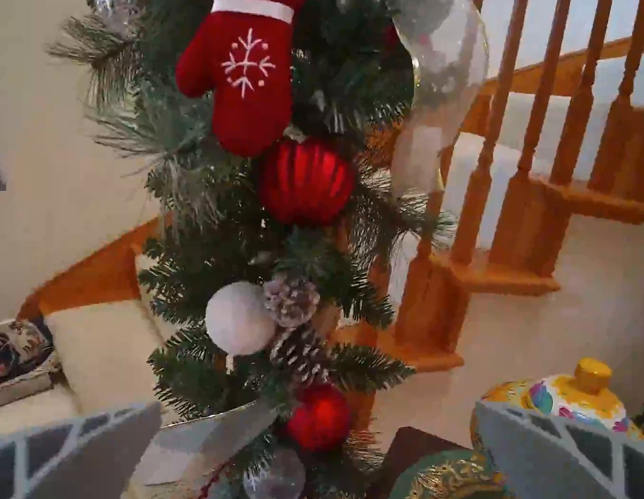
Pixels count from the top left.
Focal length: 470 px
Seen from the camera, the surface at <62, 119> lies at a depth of 1.505 m.
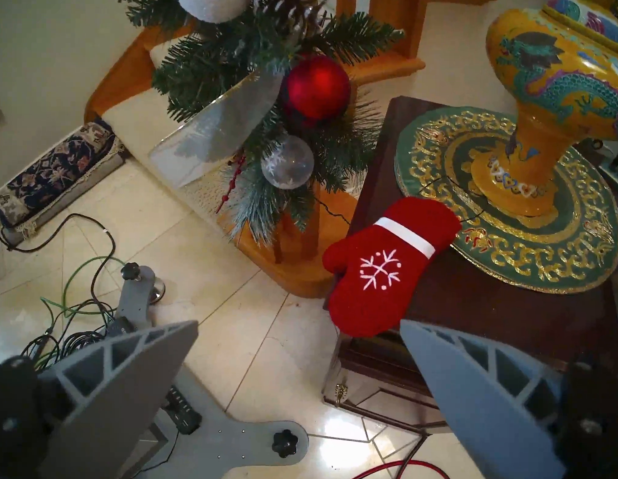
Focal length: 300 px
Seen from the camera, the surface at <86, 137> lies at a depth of 1.247 m.
